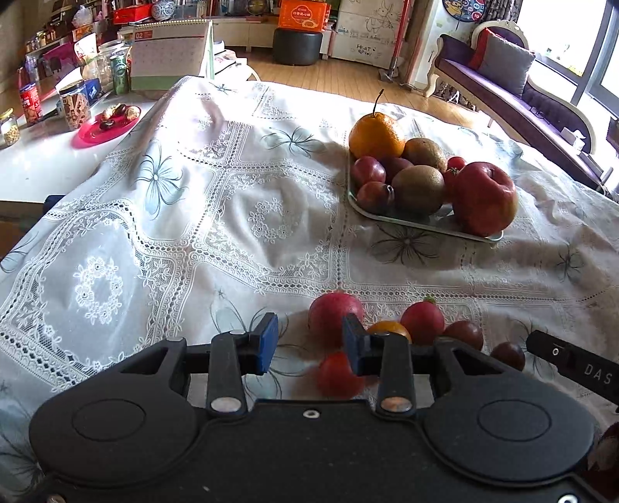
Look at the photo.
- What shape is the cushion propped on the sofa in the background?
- Roughly square
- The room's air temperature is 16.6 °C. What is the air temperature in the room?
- The air temperature in the room is 16.6 °C.
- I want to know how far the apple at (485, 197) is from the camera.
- 0.244 m.
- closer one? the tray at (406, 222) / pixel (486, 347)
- Pixel (486, 347).
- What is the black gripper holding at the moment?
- Nothing, it's empty
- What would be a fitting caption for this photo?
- A black gripper reaches over a lace-patterned tablecloth scattered with fruit in a sunlit room.
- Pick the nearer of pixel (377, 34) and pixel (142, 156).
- Pixel (142, 156).
